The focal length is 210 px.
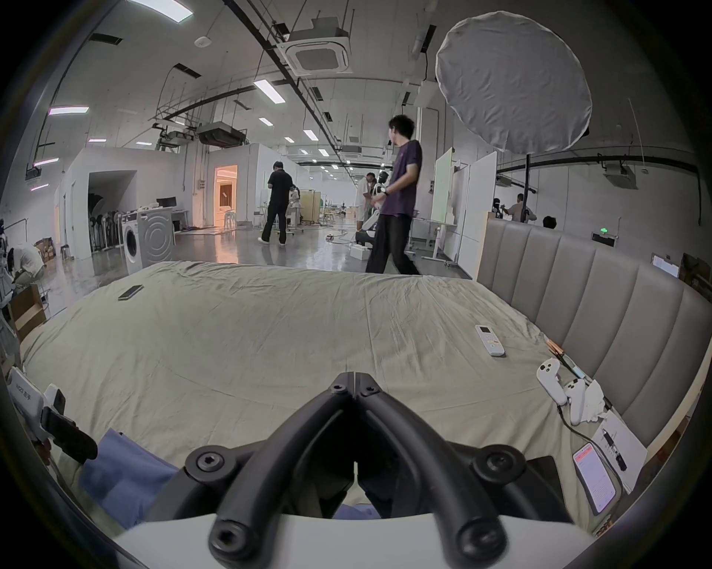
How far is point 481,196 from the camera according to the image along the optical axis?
2.386 metres

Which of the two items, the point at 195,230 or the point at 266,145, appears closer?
the point at 195,230

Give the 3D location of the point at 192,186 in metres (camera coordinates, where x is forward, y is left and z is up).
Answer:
(5.177, 5.510, 3.314)

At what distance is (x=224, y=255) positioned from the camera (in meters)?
3.219

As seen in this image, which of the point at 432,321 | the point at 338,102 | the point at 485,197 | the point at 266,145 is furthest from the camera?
the point at 266,145

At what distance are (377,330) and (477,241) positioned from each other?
2662 mm

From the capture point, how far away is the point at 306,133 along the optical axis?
5.949 metres

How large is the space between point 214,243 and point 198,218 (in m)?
3.151

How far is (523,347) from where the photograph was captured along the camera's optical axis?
46.9 cm

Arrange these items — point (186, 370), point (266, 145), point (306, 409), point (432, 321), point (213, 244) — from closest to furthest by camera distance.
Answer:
1. point (306, 409)
2. point (186, 370)
3. point (432, 321)
4. point (213, 244)
5. point (266, 145)

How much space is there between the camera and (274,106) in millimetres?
4873

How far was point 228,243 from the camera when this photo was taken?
414.1cm

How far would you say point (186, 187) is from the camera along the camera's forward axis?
513.6 cm

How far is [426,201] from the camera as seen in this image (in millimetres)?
5221

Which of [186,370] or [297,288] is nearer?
[186,370]

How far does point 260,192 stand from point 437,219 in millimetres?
5712

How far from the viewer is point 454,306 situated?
71.1cm

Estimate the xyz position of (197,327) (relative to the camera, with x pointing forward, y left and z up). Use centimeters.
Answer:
(45.2, 42.6, -11.5)

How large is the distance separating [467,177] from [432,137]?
301.0 cm

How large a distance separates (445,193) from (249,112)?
6847 millimetres

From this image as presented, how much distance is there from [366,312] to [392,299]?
0.493 feet

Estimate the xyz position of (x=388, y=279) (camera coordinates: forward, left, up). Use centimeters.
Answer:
(95.6, -14.9, 2.6)
